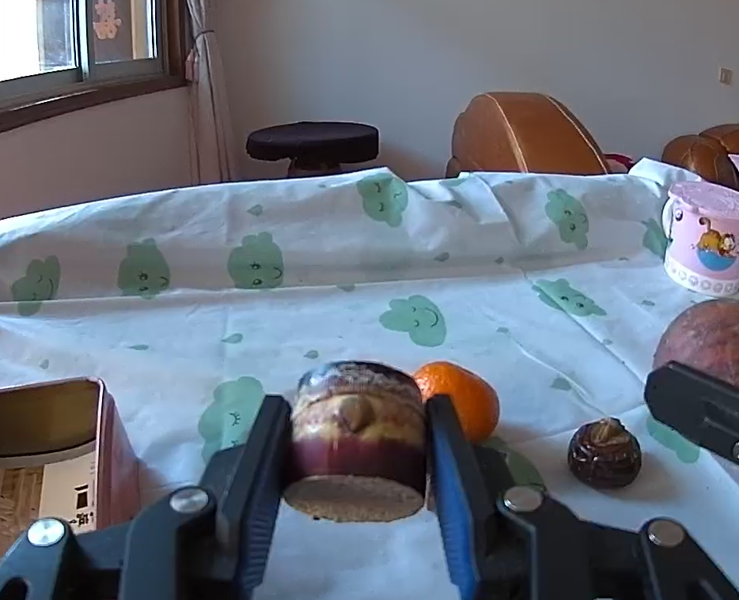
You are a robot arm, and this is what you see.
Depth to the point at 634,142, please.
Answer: About 7.5 feet
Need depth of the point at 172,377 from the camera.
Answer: About 0.9 feet
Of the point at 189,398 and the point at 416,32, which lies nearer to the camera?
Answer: The point at 189,398
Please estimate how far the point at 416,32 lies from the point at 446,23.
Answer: About 0.5 feet
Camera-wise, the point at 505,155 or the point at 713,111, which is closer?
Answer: The point at 505,155
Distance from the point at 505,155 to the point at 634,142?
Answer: About 4.9 feet
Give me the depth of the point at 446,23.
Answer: About 7.0 feet
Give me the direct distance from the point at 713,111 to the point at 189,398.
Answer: About 9.9 feet
